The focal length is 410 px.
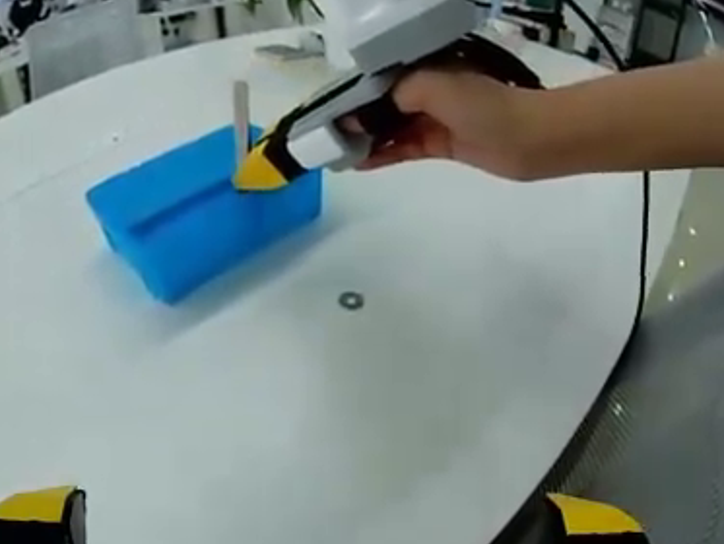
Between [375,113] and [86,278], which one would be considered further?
[86,278]

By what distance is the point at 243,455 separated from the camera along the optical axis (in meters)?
0.190

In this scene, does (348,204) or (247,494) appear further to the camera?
(348,204)

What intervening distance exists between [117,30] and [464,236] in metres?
1.548

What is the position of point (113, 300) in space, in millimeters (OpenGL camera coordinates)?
(-181, -19, -261)

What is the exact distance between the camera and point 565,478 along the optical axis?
18.8 cm

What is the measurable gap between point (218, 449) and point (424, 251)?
0.209 metres

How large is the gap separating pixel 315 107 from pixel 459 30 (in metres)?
0.109

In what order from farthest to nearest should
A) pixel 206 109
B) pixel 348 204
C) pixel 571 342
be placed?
pixel 206 109 → pixel 348 204 → pixel 571 342

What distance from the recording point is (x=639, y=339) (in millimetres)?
267

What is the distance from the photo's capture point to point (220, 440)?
0.639 feet

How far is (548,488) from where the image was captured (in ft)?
0.604

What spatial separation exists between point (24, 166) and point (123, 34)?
3.668 ft

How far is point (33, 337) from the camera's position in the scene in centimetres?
22.8

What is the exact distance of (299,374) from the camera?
230mm

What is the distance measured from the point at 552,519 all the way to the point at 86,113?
0.801 metres

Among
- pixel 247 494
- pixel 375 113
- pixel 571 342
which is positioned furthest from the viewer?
pixel 571 342

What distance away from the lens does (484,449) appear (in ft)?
0.661

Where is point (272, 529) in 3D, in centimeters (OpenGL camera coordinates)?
(-4.0, -12.1, -16.3)

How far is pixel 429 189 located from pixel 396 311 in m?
0.167

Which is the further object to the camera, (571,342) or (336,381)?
(571,342)

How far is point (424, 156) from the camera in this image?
0.255 m

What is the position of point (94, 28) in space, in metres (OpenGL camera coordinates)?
(-0.949, 0.934, -1.079)
